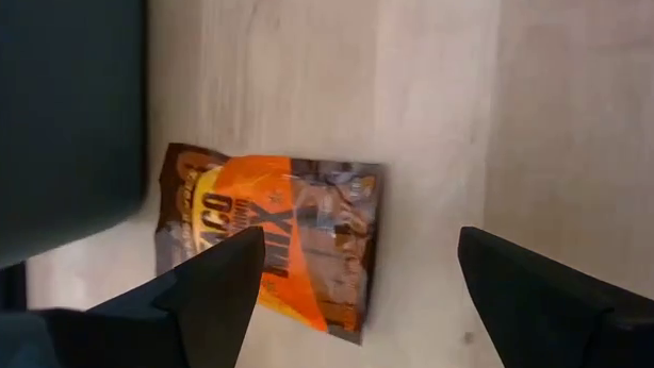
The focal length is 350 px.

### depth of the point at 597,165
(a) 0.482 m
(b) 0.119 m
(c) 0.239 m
b

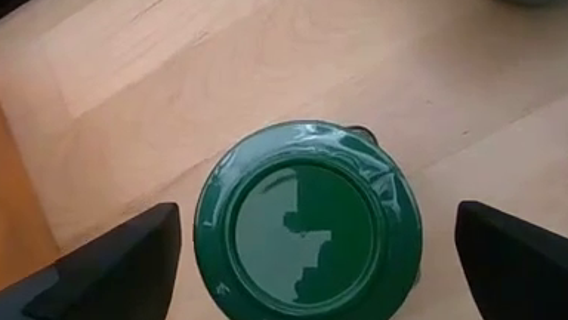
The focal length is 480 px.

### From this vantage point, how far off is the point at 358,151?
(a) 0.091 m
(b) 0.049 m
a

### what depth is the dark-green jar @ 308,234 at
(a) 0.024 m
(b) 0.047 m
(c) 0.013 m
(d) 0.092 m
d

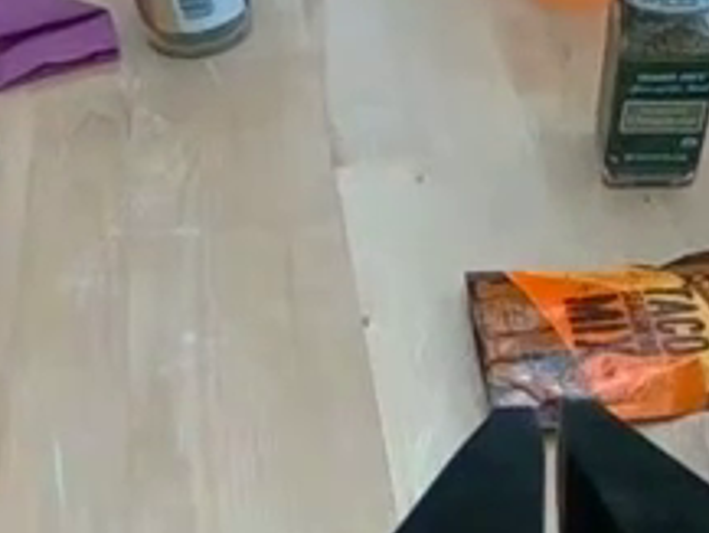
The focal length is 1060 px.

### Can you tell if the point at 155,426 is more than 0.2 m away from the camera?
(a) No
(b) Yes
b

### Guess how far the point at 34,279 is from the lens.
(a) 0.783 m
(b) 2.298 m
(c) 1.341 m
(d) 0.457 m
d

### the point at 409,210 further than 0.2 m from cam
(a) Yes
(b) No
a

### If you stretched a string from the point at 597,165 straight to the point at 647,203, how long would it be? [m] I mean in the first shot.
0.019 m

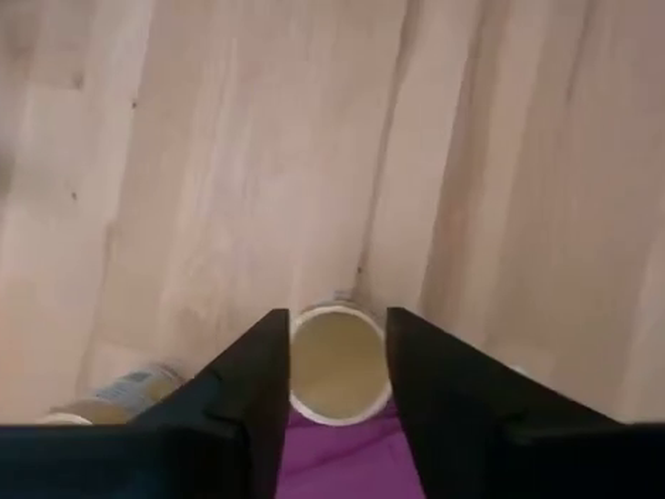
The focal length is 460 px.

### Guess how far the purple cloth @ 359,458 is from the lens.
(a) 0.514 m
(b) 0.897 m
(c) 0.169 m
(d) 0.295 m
d

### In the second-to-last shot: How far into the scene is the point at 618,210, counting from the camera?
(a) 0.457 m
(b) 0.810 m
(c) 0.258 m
a

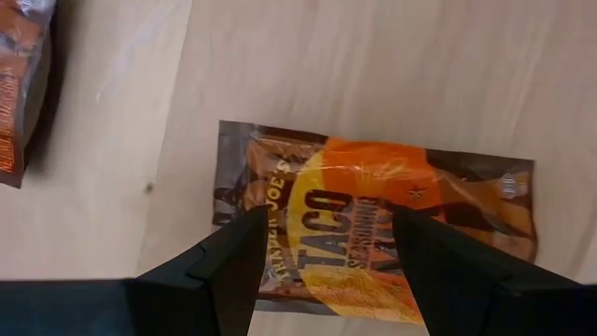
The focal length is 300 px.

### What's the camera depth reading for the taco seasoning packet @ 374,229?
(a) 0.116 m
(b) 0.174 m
a

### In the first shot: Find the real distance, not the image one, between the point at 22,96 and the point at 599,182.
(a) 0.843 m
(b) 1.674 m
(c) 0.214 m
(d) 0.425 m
c

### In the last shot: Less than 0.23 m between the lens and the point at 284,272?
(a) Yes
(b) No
a

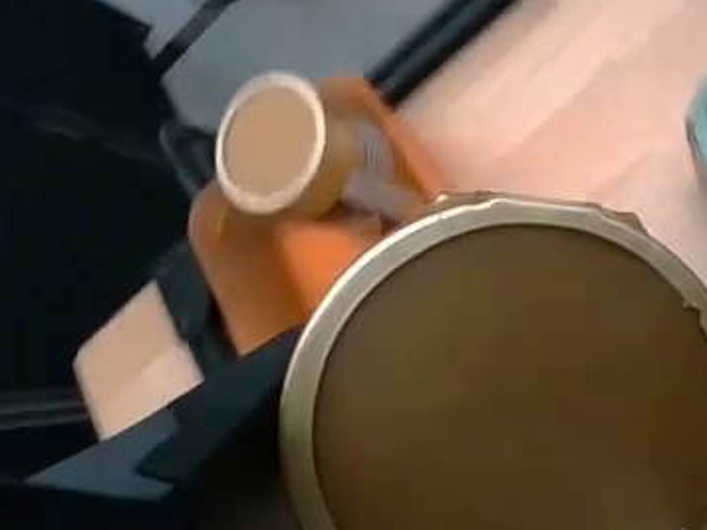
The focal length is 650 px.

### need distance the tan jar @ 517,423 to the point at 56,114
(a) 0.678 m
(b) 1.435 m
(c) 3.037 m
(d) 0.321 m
b

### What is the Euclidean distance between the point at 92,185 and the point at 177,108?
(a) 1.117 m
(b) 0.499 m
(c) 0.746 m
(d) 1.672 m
b

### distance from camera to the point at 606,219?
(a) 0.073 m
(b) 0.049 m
a

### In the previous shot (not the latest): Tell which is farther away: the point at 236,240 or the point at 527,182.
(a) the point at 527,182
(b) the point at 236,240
a

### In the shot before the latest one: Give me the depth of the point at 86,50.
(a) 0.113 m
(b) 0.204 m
a

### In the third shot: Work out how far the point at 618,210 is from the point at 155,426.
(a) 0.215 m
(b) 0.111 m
a

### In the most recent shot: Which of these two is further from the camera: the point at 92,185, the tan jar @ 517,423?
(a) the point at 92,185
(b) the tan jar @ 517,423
a

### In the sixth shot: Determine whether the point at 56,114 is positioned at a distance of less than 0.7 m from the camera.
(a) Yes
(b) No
b

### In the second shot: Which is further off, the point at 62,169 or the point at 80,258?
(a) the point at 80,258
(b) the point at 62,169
b

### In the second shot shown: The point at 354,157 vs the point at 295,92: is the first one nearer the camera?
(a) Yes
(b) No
a

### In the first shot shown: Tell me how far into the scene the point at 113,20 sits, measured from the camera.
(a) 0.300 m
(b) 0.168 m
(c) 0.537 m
b

